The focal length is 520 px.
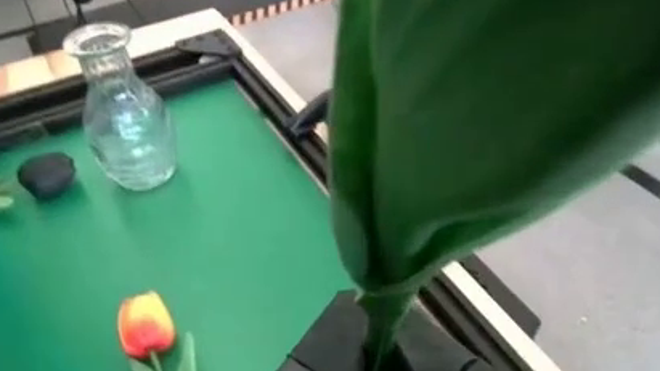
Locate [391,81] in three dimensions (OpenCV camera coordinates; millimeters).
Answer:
(8, -14, 69)

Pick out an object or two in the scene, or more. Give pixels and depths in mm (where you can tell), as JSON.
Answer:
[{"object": "clear glass vase", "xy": [127, 127]}, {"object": "broad leaf", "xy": [505, 113], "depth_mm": 62}]

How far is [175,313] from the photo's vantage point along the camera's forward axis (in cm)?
36.6

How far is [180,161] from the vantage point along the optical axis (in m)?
0.489

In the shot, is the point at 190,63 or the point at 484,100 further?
the point at 190,63

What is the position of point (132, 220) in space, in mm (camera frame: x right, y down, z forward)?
(-168, 30, 435)

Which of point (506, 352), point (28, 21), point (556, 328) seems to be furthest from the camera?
point (28, 21)

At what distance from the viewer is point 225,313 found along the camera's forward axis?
14.41 inches

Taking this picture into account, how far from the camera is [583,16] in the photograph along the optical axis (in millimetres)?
55

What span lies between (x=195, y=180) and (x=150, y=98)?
82 mm

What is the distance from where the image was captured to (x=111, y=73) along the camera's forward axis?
1.309ft

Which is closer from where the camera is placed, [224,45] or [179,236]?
[179,236]

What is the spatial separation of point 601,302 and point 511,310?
1.148 m

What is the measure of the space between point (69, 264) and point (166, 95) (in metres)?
0.226

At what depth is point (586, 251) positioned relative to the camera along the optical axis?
1465 mm

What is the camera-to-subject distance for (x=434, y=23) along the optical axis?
0.210 ft

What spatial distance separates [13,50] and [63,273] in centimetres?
244.7

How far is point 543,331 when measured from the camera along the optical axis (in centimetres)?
127.8
